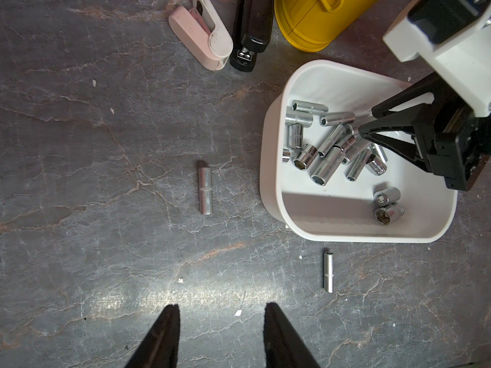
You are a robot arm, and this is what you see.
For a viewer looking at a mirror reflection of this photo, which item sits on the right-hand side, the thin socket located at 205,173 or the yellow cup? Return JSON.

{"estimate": "the thin socket"}

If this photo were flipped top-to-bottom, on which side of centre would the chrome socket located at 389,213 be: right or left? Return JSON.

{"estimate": "right"}

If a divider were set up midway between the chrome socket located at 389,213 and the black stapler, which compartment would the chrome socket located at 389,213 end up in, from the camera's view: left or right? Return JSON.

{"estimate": "right"}

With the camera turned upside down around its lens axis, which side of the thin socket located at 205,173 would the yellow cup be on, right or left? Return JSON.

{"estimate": "left"}

